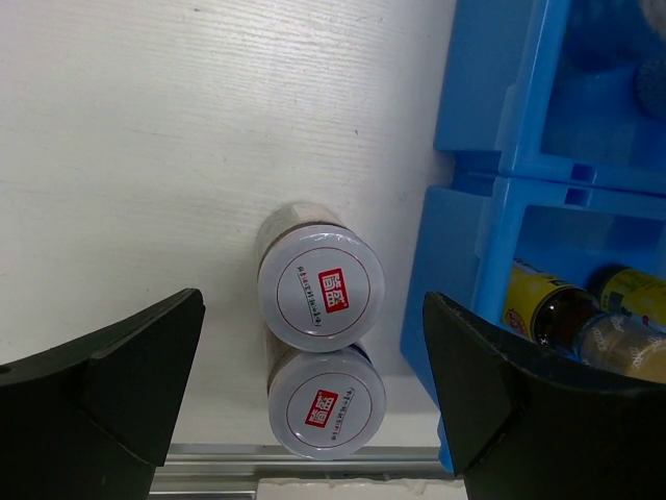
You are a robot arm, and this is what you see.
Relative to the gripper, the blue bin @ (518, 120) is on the right.
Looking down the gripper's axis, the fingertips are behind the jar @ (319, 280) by three centimetres.
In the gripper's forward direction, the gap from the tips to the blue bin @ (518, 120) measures seven centimetres.
